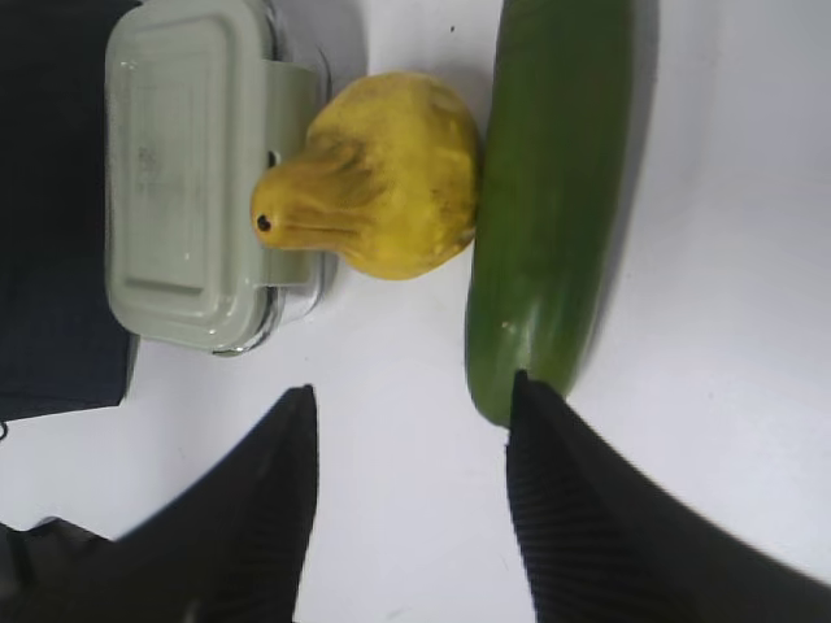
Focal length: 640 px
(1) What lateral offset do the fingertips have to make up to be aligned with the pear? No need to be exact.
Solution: Left by 0.01 m
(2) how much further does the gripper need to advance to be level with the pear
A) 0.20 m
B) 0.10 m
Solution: B)
